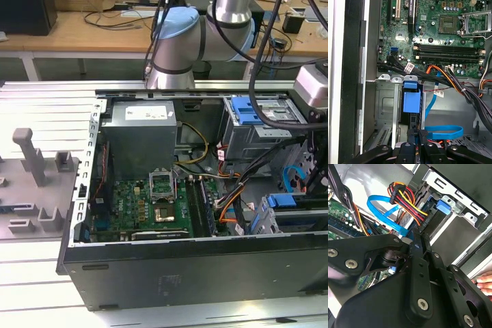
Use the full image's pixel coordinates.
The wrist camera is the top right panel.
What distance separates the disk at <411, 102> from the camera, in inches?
6.9
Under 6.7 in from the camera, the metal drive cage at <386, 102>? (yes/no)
no
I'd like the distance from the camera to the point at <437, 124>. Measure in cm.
33.8
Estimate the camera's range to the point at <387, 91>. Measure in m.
0.328
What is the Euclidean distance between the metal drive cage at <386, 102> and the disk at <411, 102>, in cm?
16.5
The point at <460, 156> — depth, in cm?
9.9
